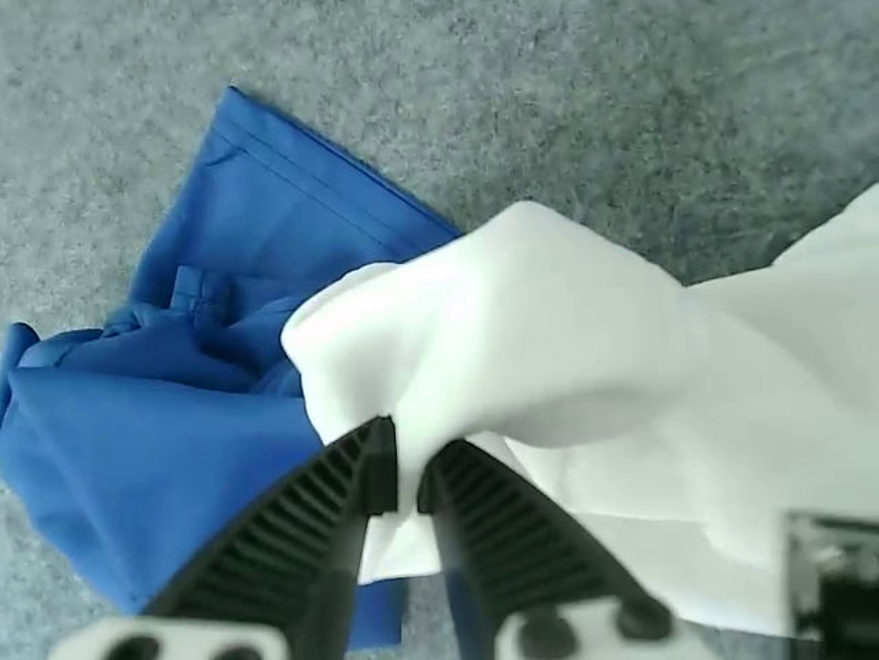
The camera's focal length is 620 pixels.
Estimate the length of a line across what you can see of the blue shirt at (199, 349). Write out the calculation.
Actual span ≈ 15.1 cm
Opposite edges: (37, 528), (366, 167)
Apparent span = √((366 - 37)² + (528 - 167)²) = 488 px
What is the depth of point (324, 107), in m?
0.232
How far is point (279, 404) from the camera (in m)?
0.168
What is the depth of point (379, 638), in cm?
21.2
